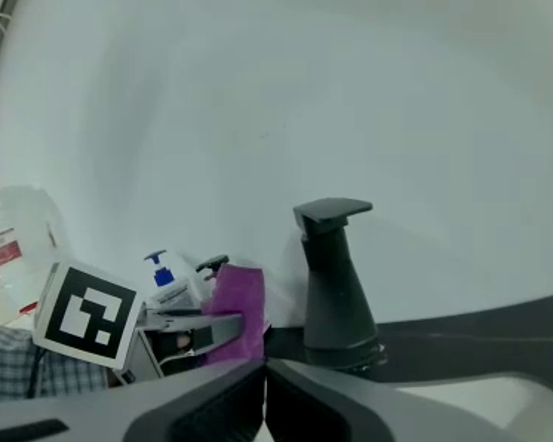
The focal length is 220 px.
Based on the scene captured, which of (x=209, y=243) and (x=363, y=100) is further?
(x=209, y=243)

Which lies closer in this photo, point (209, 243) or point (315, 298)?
point (315, 298)

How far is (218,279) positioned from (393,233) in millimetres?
213

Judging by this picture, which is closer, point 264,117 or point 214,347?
point 214,347

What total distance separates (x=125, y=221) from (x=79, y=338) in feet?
1.257

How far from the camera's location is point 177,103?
0.317 m

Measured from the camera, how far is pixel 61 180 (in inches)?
20.02

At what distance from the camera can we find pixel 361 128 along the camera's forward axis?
0.798 feet

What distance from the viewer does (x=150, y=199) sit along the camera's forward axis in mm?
382

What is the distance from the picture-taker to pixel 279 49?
0.251m

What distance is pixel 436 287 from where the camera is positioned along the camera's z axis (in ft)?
0.810

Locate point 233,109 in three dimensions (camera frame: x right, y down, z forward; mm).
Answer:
(-57, -154, 290)

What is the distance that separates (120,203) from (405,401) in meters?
0.530

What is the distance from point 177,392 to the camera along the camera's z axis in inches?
2.40

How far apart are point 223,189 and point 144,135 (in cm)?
19.0

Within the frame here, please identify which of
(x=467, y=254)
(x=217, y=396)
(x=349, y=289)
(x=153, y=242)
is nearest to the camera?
(x=217, y=396)

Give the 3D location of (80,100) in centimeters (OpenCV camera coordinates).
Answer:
(-46.0, -30.7, 40.3)

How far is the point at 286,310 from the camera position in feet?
1.092

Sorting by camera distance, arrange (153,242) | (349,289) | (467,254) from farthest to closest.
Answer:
(153,242)
(467,254)
(349,289)

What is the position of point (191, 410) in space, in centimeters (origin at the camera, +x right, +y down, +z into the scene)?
(-2.5, 5.7, 5.1)

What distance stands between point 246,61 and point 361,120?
0.546 ft

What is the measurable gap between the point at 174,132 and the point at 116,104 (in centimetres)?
17.9

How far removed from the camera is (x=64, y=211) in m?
0.542
